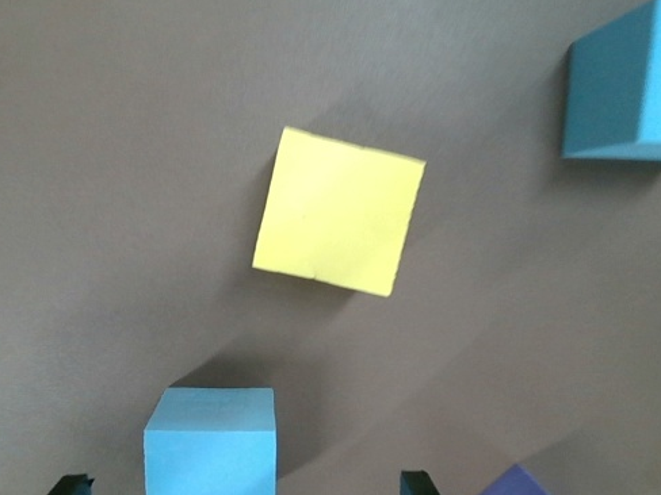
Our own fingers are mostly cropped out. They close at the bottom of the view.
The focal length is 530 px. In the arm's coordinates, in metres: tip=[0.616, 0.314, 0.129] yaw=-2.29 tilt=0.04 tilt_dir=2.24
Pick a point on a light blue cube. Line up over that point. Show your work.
Light blue cube: pixel (210, 437)
Going straight down, the gripper lands at: (260, 361)
Offset right in the picture ≈ -0.022 m
Offset up in the picture ≈ -0.018 m
Picture right, in the arm's axes = (cos(yaw), sin(yaw)) = (cos(-2.29), sin(-2.29)) = (-0.659, -0.752)
Picture up, in the arm's axes = (-sin(yaw), cos(yaw)) = (0.752, -0.659)
Move = offset right * picture right + offset up * picture up = -0.022 * (-0.659, -0.752) + (-0.018) * (0.752, -0.659) = (0.001, 0.028) m
Goal = tip + move = (0.616, 0.314) + (0.001, 0.028) = (0.617, 0.342) m
Distance to move = sqrt(0.001^2 + 0.028^2) = 0.028 m
Lined up before the move (within 0.02 m)? 0.028 >= 0.02, so no
